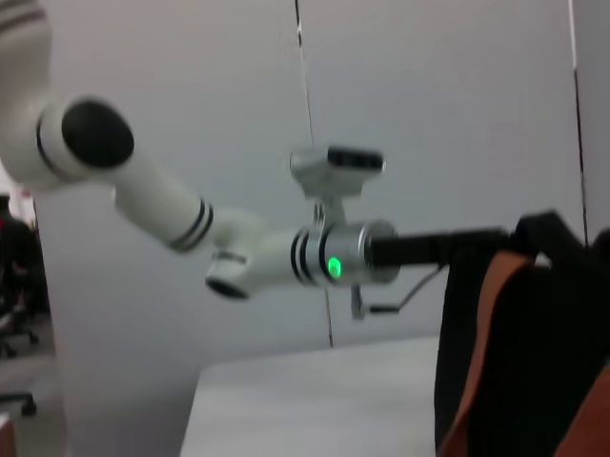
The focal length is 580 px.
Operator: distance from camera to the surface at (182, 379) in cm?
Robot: The surface at (182, 379) lies at roughly 87.9 cm from the camera.
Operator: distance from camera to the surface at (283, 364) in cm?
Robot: The surface at (283, 364) lies at roughly 84.7 cm from the camera.
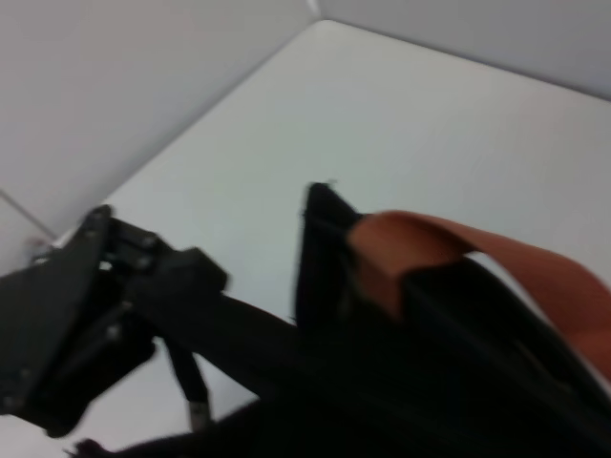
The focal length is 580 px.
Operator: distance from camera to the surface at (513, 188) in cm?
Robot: The surface at (513, 188) lies at roughly 44.4 cm from the camera.
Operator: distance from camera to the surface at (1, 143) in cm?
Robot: The surface at (1, 143) lies at roughly 60.3 cm from the camera.
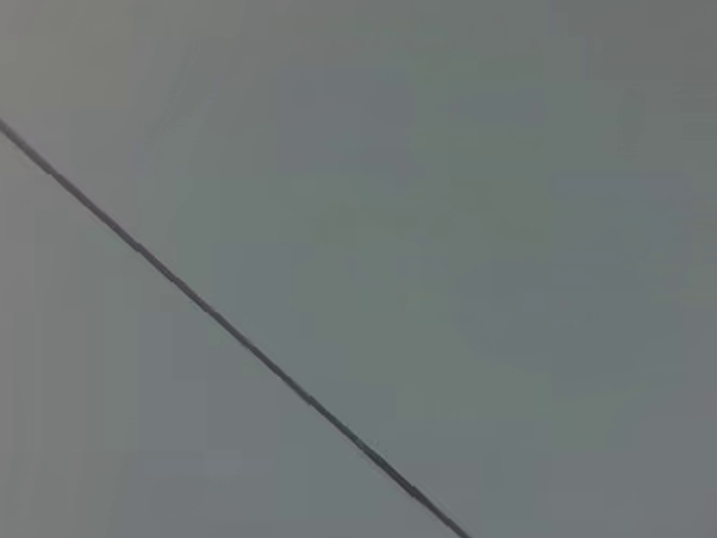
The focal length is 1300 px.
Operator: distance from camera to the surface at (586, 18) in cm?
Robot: The surface at (586, 18) lies at roughly 73.3 cm from the camera.
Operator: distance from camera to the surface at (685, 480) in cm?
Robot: The surface at (685, 480) lies at roughly 77.7 cm from the camera.
